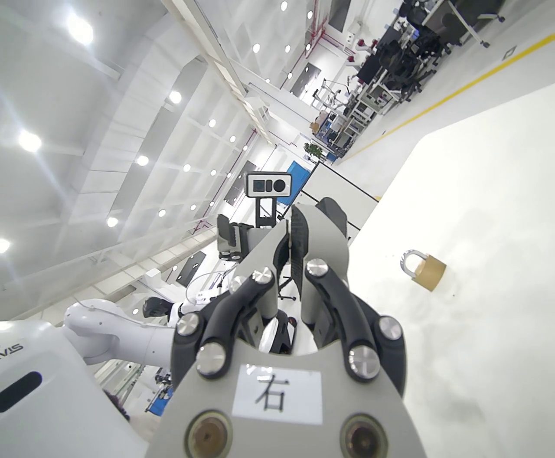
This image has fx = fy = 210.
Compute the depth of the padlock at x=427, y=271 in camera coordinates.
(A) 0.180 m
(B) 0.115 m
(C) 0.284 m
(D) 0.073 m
C
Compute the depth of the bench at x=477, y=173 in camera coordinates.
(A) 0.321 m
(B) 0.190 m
A
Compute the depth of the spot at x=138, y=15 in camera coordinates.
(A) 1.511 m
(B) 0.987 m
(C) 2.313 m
C
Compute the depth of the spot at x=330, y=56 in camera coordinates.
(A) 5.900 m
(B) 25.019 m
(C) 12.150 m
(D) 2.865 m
A
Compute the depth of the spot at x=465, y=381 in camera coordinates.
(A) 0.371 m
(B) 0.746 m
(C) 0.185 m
C
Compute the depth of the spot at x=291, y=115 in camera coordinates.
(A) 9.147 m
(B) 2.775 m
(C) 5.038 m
C
